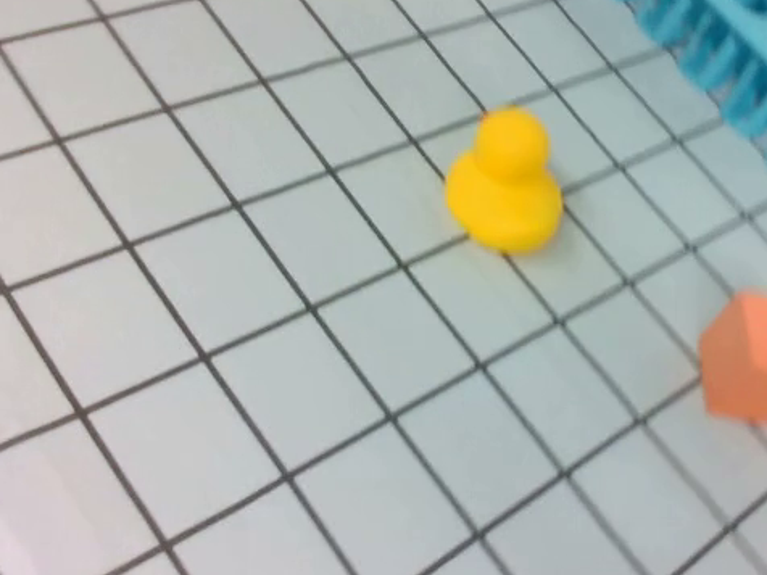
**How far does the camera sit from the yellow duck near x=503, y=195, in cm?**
36.9 cm

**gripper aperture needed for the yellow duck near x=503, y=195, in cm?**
4.2 cm

